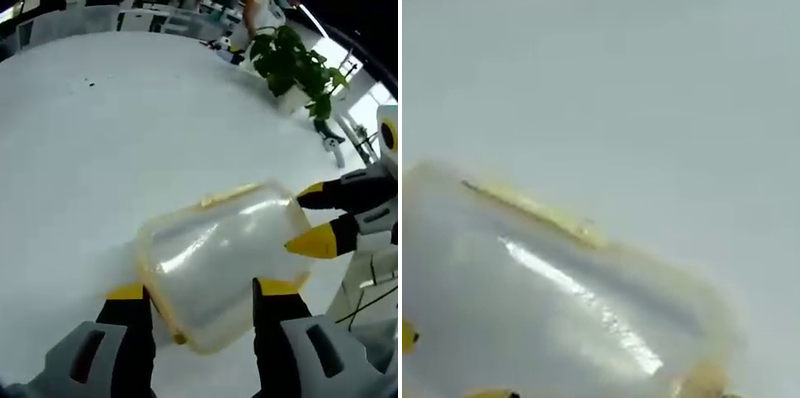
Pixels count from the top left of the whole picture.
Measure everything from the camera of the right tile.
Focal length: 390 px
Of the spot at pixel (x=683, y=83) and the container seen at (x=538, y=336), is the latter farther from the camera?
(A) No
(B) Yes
A

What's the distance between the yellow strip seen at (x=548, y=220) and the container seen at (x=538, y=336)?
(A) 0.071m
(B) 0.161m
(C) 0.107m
A

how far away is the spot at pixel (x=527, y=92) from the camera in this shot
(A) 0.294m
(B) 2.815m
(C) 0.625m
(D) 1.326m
A

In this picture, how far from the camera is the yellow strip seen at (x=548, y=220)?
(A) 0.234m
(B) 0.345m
A

